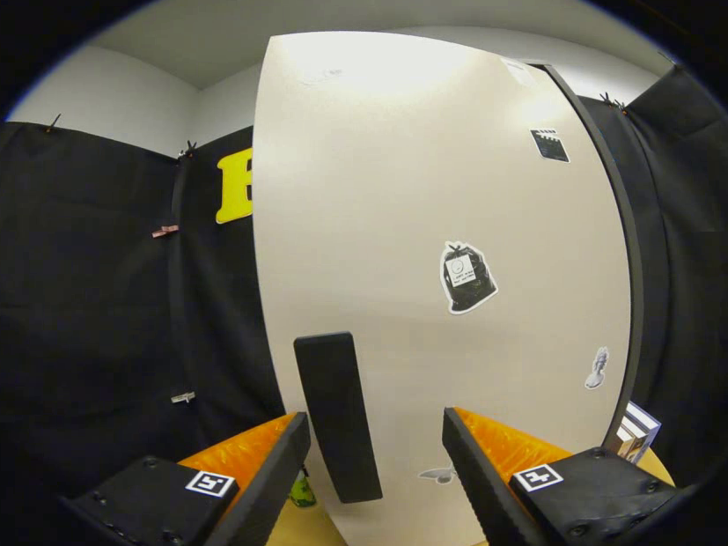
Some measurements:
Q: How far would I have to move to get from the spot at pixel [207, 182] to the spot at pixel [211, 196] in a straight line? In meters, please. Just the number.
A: 0.085
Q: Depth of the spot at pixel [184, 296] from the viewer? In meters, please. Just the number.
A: 0.866
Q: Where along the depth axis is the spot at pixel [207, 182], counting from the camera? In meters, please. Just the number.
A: 0.934
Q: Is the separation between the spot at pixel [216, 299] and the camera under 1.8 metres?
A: Yes
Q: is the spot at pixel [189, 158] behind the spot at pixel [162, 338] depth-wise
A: Yes
